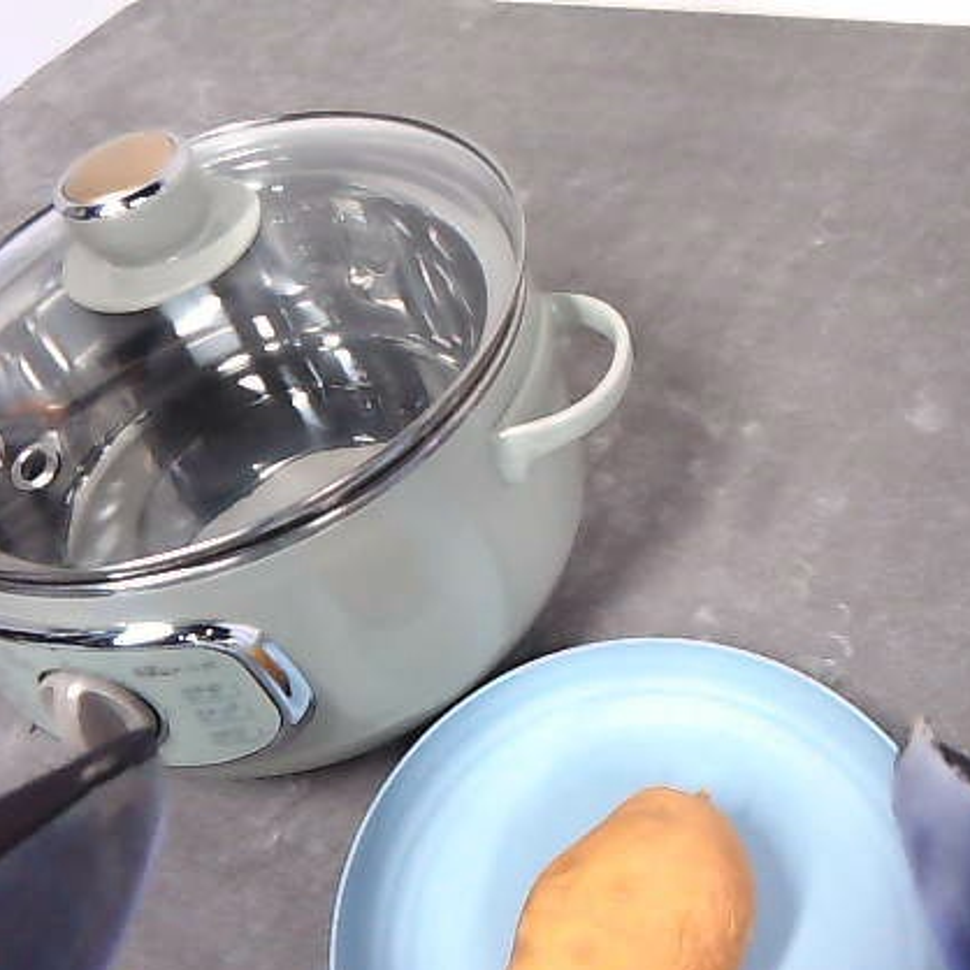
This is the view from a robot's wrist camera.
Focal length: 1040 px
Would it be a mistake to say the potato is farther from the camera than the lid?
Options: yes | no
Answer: yes
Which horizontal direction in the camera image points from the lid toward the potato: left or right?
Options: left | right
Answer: right
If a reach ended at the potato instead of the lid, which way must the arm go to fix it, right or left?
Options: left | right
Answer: left
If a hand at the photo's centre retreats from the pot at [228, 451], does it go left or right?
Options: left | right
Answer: right
